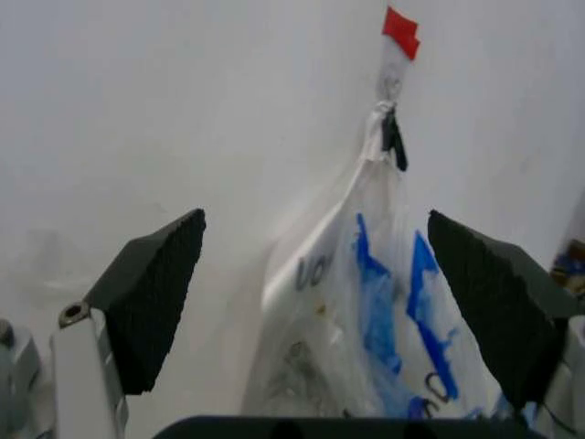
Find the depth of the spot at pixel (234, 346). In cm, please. roughly 40.3 centimeters
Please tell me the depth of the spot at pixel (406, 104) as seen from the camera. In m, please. roughly 0.409 meters
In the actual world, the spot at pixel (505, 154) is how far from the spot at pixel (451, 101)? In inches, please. roughly 6.2 inches
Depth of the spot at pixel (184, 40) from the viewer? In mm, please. roughly 297 millimeters
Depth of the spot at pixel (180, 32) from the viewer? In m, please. roughly 0.294 meters
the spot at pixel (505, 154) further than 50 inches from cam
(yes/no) no
